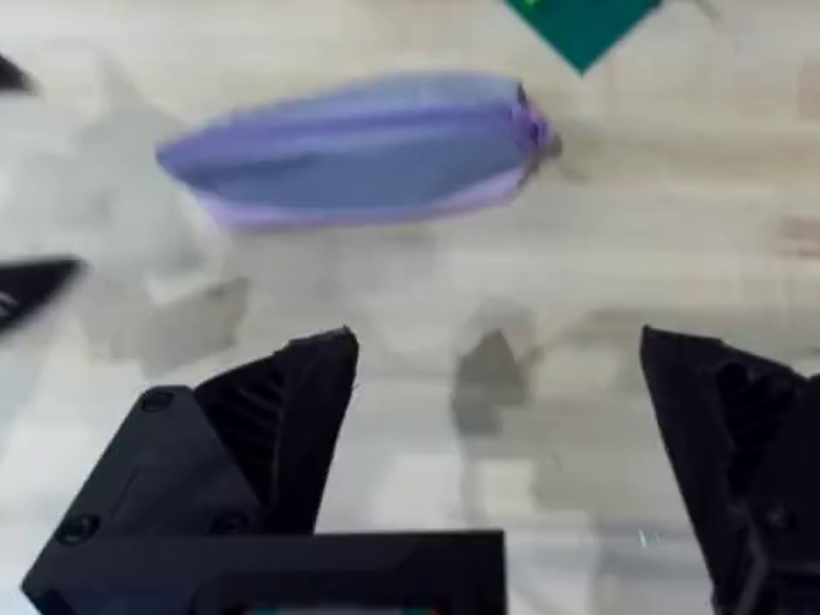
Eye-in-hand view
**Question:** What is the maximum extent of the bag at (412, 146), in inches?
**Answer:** 8.3 inches

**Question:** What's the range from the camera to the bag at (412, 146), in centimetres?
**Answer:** 33.3 centimetres

